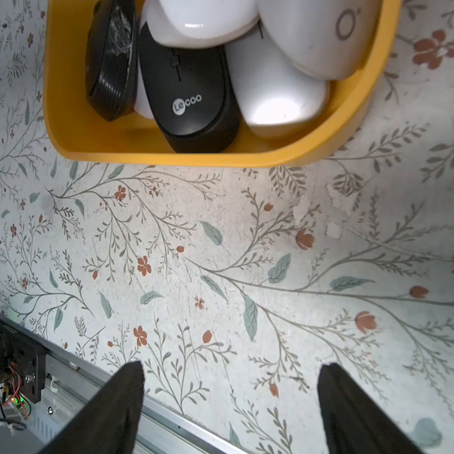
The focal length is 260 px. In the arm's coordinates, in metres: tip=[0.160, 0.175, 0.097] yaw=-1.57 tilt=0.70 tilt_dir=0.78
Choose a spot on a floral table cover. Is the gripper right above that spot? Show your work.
Floral table cover: pixel (416, 260)
Where the gripper would land: (306, 310)
Error right in the picture ≈ 0.061 m
Error up in the picture ≈ 0.035 m
Picture right, in the arm's axes = (cos(yaw), sin(yaw)) = (cos(-1.57), sin(-1.57)) = (0.001, -1.000)
Picture up, in the arm's axes = (-sin(yaw), cos(yaw)) = (1.000, 0.001)
Move = error right × picture right + error up × picture up = 0.061 × (0.001, -1.000) + 0.035 × (1.000, 0.001) = (0.035, -0.061) m
Goal = tip + move = (0.160, 0.175) + (0.035, -0.061) = (0.195, 0.114) m
Distance to move = √(0.035² + (-0.061)²) = 0.070 m
Lined up (within 0.02 m)? 0.070 ≥ 0.02, so no
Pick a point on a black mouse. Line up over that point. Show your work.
Black mouse: pixel (183, 75)
Where the gripper would land: (306, 310)
Error right in the picture ≈ -0.067 m
Error up in the picture ≈ 0.144 m
Picture right, in the arm's axes = (cos(yaw), sin(yaw)) = (cos(-1.57), sin(-1.57)) = (0.001, -1.000)
Picture up, in the arm's axes = (-sin(yaw), cos(yaw)) = (1.000, 0.001)
Move = error right × picture right + error up × picture up = -0.067 × (0.001, -1.000) + 0.144 × (1.000, 0.001) = (0.144, 0.067) m
Goal = tip + move = (0.160, 0.175) + (0.144, 0.067) = (0.304, 0.242) m
Distance to move = √(0.144² + 0.067²) = 0.159 m
Lined up already (within 0.02 m)? 0.159 ≥ 0.02, so no
